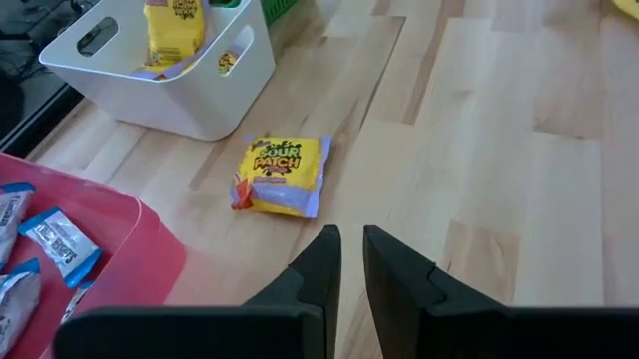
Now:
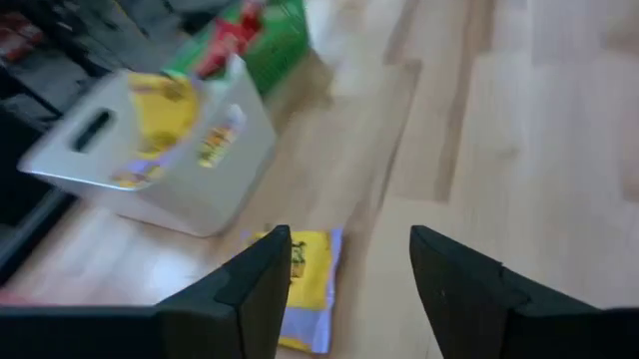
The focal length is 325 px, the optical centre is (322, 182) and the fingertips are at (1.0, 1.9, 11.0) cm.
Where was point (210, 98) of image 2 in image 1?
[217, 20]
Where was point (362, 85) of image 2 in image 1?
[353, 29]
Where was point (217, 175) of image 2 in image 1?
[228, 85]
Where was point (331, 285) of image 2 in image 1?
[321, 175]
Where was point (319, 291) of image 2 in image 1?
[311, 178]
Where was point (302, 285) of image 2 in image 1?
[299, 172]
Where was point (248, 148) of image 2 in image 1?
[253, 68]
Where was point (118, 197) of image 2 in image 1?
[133, 94]
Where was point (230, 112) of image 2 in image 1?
[241, 32]
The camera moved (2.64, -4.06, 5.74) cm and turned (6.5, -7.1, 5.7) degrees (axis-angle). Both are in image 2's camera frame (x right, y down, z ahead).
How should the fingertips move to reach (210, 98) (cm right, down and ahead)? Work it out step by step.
Same point in image 1: (217, 20)
Lens distortion: small
Corrected for the turn = (217, 20) rotated by (-6.5, 7.1, -5.7) degrees = (251, 76)
Shift in x = 251 − 210 = 41 px
Pixels from centre = 251 − 322 = -71 px
Depth = (focal length × move right − pixels from centre × move ahead) ÷ shift = (325 × 2.64 − (-71) × 5.74) ÷ 41 = (858 − (-407.54)) ÷ 41 = 1265.54 ÷ 41 = 30.9 cm
Right of the camera = (x − centre x) × depth ÷ focal length = (210 − 322) × 30.9 ÷ 325 = -10.6 cm
Down from the camera = (y − centre y) × depth ÷ focal length = (98 − 182) × 30.9 ÷ 325 = -8.0 cm
Offset = (right, down, depth) − fingertips = (-10.6, -8.0, 30.9) − (1.0, 1.9, 11.0) = (-11.6, -9.9, 19.9) cm
If I closed now, would that point be between the fingertips? no
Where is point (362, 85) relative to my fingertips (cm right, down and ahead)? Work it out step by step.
Same point in image 1: (353, 29)
Lens distortion: small, but the shift is too small to rely on once the turn is undone
Estimated depth ≈ 31.8 cm
Right of the camera = (x − centre x) × depth ÷ focal length = (362 − 322) × 31.8 ÷ 325 = 3.9 cm
Down from the camera = (y − centre y) × depth ÷ focal length = (85 − 182) × 31.8 ÷ 325 = -9.5 cm
Offset = (right, down, depth) − fingertips = (3.9, -9.5, 31.8) − (1.0, 1.9, 11.0) = (2.9, -11.4, 20.8) cm
If I closed now, would that point be between the fingertips? no
